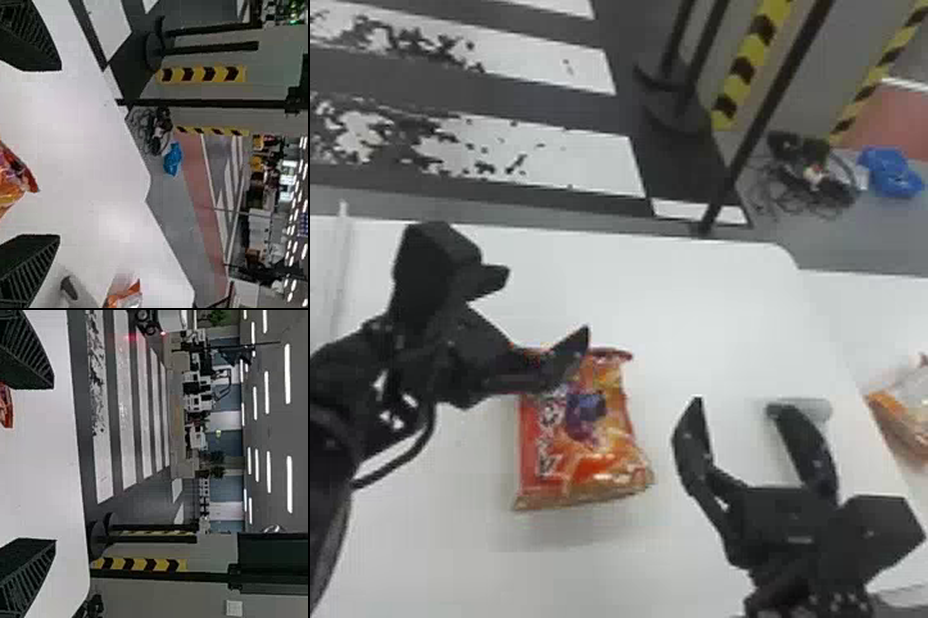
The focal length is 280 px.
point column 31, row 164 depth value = 0.43 metres.
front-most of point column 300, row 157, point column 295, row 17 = Point column 295, row 17.
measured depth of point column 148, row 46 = 2.30 metres.
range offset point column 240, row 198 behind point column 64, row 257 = 8.69 metres.
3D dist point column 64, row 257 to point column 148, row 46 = 2.09 metres.
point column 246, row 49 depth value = 2.05 metres.
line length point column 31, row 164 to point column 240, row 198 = 9.41 metres.
